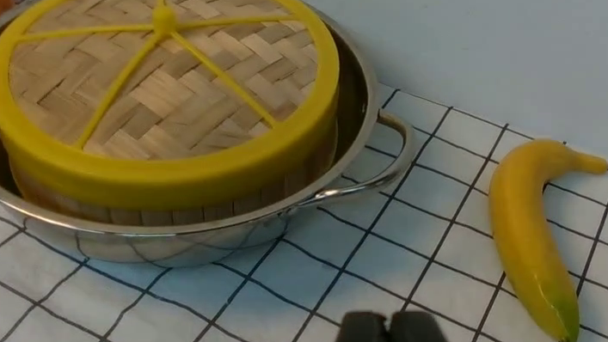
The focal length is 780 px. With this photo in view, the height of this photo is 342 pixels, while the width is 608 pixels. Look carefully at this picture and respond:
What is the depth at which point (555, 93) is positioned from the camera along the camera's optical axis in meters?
0.605

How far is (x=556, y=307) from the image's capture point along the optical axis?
46.5cm

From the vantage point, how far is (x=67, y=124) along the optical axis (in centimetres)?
47.7

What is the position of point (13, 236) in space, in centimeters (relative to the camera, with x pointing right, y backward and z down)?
(-19.2, -53.5, 4.4)

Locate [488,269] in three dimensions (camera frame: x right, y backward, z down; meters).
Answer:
(0.124, -0.517, 0.066)

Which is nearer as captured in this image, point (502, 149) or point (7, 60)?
point (7, 60)

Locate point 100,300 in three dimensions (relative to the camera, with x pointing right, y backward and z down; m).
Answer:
(-0.125, -0.494, 0.080)

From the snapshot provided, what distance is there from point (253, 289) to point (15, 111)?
0.594ft

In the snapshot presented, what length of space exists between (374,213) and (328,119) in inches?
3.46

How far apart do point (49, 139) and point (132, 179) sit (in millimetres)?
61

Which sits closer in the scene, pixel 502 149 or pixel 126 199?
pixel 126 199

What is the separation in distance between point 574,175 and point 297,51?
0.238 metres

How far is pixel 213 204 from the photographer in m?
0.464

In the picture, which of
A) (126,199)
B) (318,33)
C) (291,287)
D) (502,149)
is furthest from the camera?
(502,149)

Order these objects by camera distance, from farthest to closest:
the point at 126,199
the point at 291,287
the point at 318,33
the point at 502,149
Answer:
the point at 502,149 → the point at 318,33 → the point at 291,287 → the point at 126,199

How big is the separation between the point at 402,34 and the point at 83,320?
33.2 cm

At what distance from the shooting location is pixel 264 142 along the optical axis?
0.465 meters

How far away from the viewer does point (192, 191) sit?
454mm

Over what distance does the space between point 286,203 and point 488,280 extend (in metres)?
0.153

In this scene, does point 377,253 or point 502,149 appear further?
point 502,149

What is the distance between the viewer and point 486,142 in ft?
2.012

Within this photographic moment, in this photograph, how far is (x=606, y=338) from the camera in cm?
47.8

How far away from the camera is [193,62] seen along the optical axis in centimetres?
49.6
